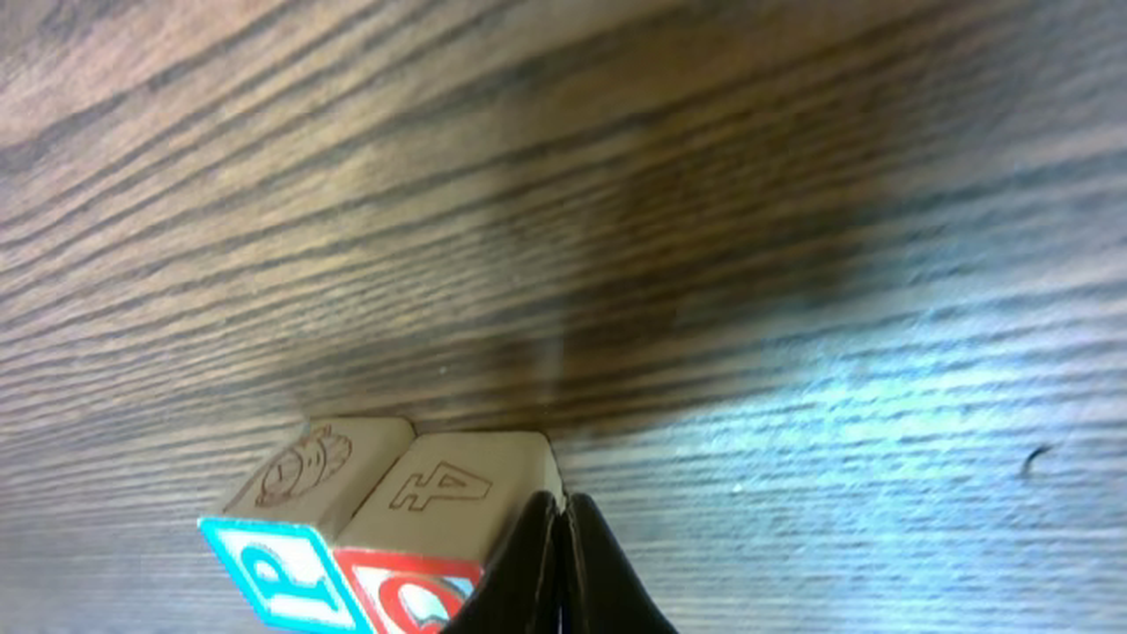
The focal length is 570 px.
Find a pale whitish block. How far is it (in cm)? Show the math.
Position in the image: (419, 538)
Opposite edges: (363, 603), (527, 433)
Apparent size = sqrt((527 - 363)^2 + (603 - 433)^2) = 236 px
Real size ≈ 4.0 cm
Depth = focal length * real size / apparent size = 570 * 4.0 / 236 = 9.7 cm
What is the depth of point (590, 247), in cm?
8.8
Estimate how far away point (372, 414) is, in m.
0.121
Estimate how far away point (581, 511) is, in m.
0.083
